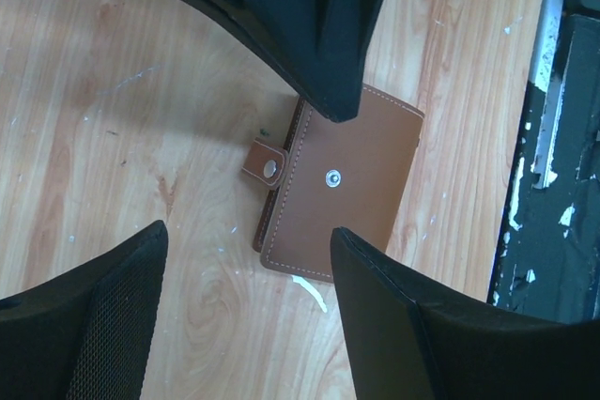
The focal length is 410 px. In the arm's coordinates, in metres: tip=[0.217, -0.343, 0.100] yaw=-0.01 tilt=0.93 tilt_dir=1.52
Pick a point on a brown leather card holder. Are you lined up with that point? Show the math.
Brown leather card holder: at (335, 175)
Spot straight below the gripper: (243, 219)
Gap right in the image ≈ 0.046 m
Gap up in the image ≈ 0.024 m
Image right, in the arm's axes = (cos(yaw), sin(yaw)) = (cos(-0.01), sin(-0.01)) = (1.000, -0.010)
Image up, in the arm's axes = (-sin(yaw), cos(yaw)) = (0.010, 1.000)
Move = gap right * image right + gap up * image up = 0.046 * (1.000, -0.010) + 0.024 * (0.010, 1.000) = (0.046, 0.024) m
Target = tip + move = (0.217, -0.343) + (0.046, 0.024) = (0.263, -0.319) m
Length of the move = sqrt(0.046^2 + 0.024^2) = 0.052 m
Lined up (within 0.02 m)? 0.052 >= 0.02, so no
